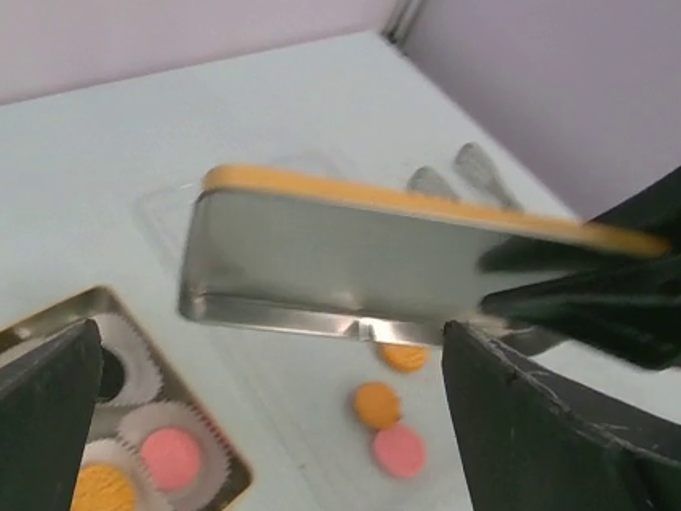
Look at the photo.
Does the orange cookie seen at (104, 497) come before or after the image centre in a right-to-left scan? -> After
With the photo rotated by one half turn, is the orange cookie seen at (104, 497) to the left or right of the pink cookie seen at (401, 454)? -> Right
